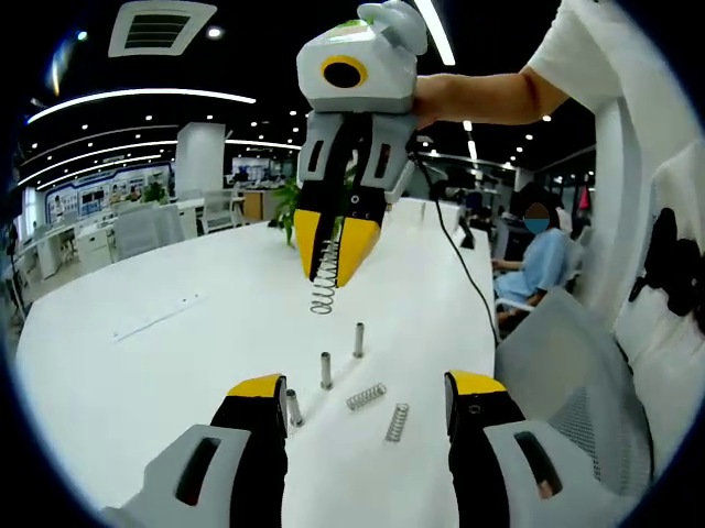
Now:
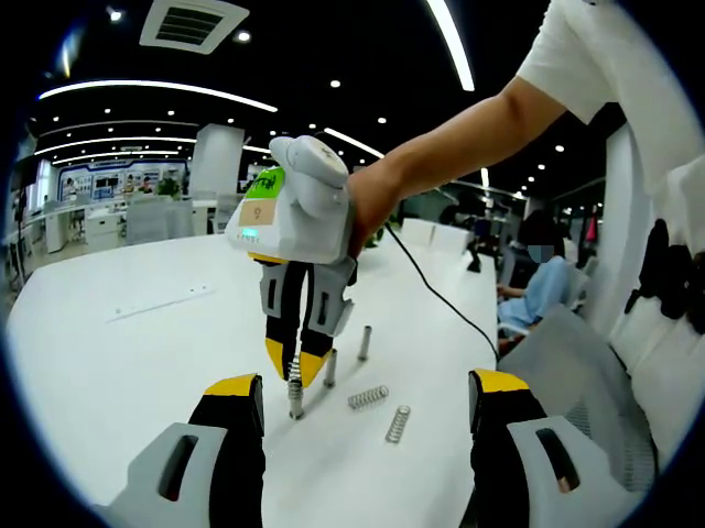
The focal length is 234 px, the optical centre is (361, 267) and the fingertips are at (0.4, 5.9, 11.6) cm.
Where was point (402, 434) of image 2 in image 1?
[401, 433]
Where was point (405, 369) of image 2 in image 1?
[403, 362]
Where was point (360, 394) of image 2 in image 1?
[358, 394]
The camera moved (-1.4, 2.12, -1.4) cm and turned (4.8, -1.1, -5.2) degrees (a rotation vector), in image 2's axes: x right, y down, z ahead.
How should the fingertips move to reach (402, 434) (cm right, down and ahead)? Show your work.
Match in image 1: (401, 433)
Lens distortion: too large to triangulate
Estimated depth ~ 21.4 cm
Right of the camera ~ 4.6 cm
Down from the camera ~ 19.3 cm
Offset = (right, down, depth) - fingertips = (4.6, 19.3, 21.4) - (0.4, 5.9, 11.6) = (4.2, 13.4, 9.8) cm
Between the fingers? no
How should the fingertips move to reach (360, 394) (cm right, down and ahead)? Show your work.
Match in image 1: (358, 394)
Lens distortion: noticeable, but triangulation still works here
Without the rotation = (358, 394) rotated by (-4.8, 1.1, 5.2) degrees = (349, 420)
Shift in y = 420 - 394 = 26 px
Pixels from centre = 420 - 267 = 153 px
Depth = (focal length * move down - pixels from centre * move ahead) / shift = (234 * 2.12 - 153 * (-1.4)) / 26 = (496.08 - (-214.2)) / 26 = 710.28 / 26 = 27.3 cm
Right of the camera ~ -0.1 cm
Down from the camera ~ 16.7 cm
Offset = (right, down, depth) - fingertips = (-0.1, 16.7, 27.3) - (0.4, 5.9, 11.6) = (-0.5, 10.8, 15.7) cm
Between the fingers? no
